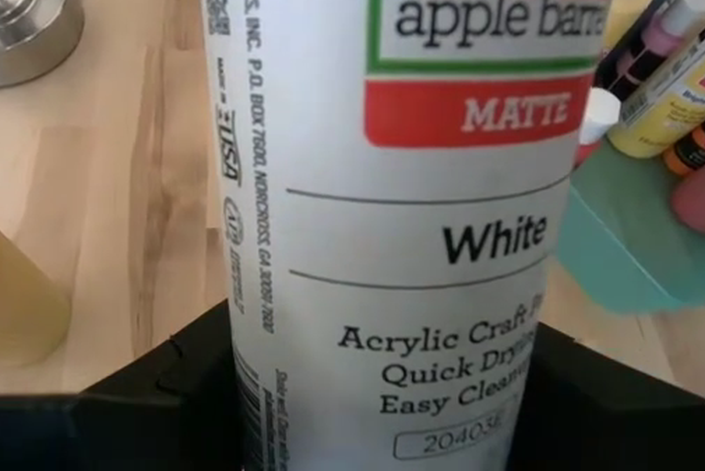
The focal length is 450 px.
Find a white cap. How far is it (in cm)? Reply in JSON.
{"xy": [602, 105], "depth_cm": 25.9}
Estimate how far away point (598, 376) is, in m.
0.063
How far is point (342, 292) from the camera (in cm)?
5.3
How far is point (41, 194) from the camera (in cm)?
33.2
